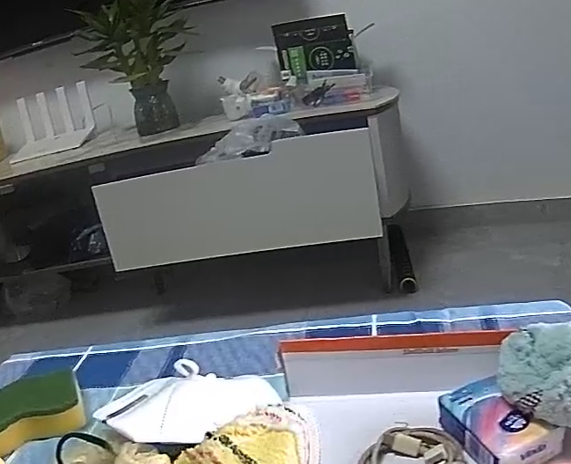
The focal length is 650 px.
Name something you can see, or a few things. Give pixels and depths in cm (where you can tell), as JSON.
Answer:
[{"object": "teal fluffy ball", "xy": [557, 370], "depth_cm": 35.9}, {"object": "tissue pack", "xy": [500, 436], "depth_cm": 36.8}, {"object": "coiled cable", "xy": [407, 462]}]

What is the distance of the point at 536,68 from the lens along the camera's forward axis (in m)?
1.630

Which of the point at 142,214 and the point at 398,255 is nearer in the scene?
the point at 142,214

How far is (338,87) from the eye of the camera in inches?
58.09

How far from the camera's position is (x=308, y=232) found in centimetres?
138.6

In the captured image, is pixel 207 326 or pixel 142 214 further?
pixel 207 326

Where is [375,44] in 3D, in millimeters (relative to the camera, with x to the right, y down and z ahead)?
(232, -495, 1668)

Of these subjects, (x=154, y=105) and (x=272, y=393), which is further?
(x=154, y=105)

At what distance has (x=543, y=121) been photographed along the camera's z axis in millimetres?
1682

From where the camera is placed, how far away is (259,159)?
1.334 metres

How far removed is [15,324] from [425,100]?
127.1 cm

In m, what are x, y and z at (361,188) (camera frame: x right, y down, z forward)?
(0.154, -0.090, 1.342)

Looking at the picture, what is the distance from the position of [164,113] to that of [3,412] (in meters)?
1.160

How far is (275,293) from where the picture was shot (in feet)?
5.253

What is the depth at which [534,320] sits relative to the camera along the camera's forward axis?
21.73 inches

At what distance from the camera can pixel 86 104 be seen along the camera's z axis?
68.66 inches

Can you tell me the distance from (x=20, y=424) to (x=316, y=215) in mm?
944

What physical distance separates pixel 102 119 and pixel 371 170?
2.735 ft
